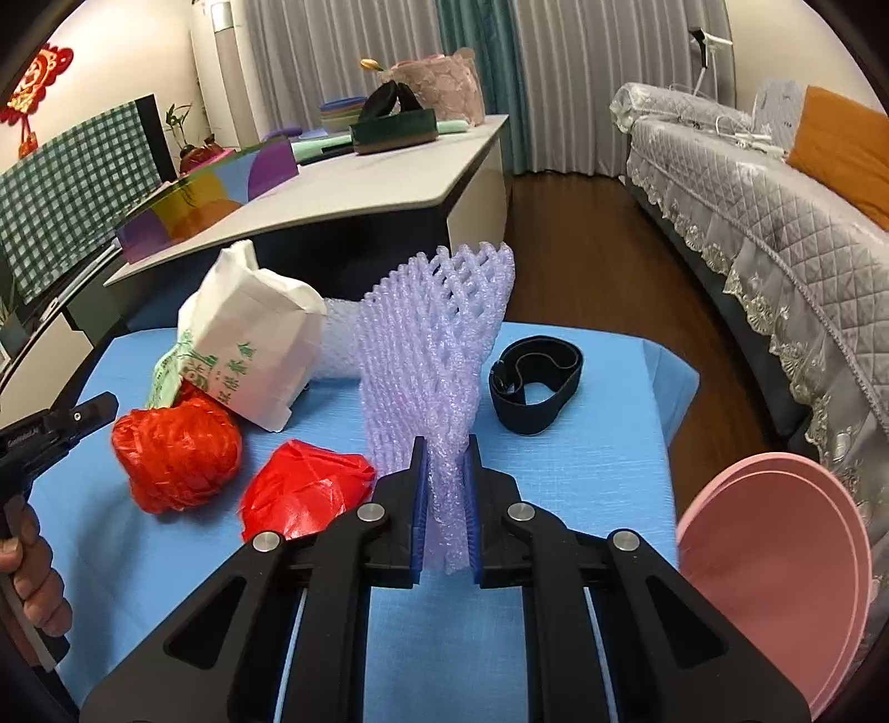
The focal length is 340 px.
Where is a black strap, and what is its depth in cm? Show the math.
Position in the image: (548, 360)
Endpoints: (500, 356), (564, 404)
Span in pixels = sqrt((564 - 500)^2 + (404 - 356)^2) = 80 px
Real span: about 4.5 cm
Distance = focal length * real span / span in pixels = 340 * 4.5 / 80 = 19.1 cm
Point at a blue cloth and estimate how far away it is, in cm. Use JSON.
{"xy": [445, 643], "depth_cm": 11.1}
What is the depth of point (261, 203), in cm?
32.6
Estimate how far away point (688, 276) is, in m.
0.812
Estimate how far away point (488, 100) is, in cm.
145.4
